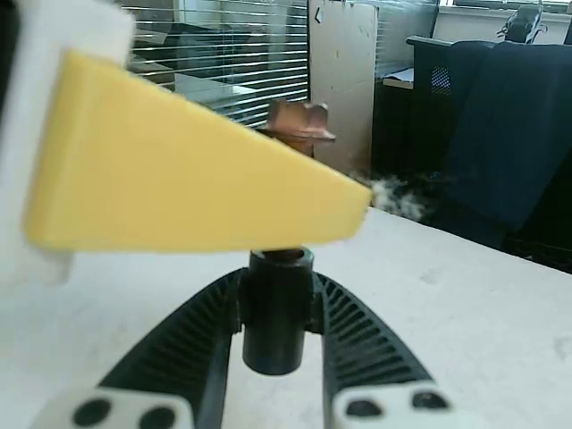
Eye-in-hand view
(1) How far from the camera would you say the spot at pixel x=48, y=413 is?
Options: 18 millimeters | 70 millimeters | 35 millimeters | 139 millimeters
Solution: 70 millimeters
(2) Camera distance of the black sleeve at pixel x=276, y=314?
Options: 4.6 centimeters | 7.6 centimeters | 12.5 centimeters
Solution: 12.5 centimeters
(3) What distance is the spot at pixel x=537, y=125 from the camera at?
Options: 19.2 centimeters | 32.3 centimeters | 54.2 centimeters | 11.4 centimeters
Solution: 54.2 centimeters
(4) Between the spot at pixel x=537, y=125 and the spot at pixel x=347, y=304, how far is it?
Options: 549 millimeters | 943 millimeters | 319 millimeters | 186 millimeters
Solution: 549 millimeters
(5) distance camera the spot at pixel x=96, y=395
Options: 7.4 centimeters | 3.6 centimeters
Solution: 7.4 centimeters
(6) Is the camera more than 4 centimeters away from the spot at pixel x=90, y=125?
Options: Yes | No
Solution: Yes
